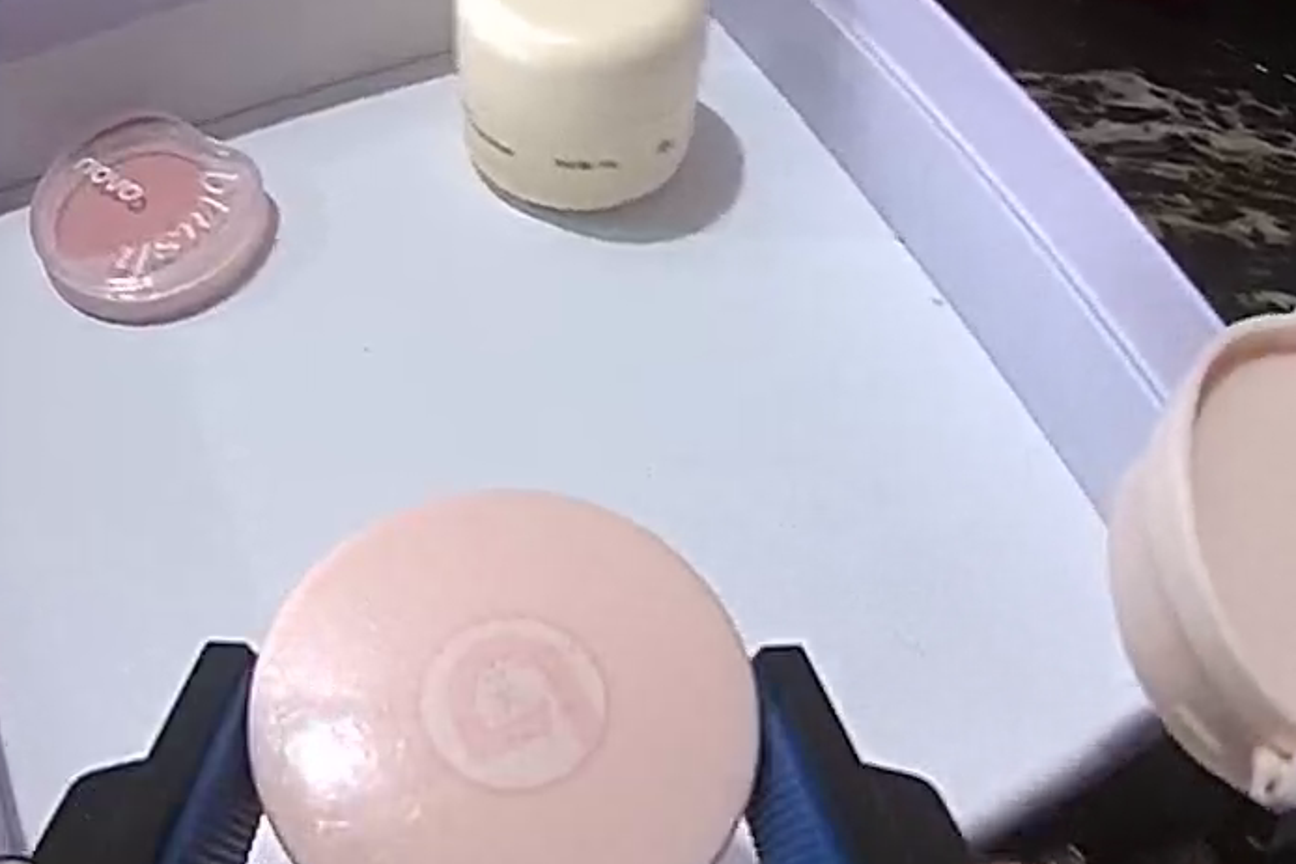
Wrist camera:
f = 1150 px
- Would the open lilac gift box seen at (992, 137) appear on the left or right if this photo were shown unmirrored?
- right
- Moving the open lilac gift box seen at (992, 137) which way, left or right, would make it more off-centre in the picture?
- right
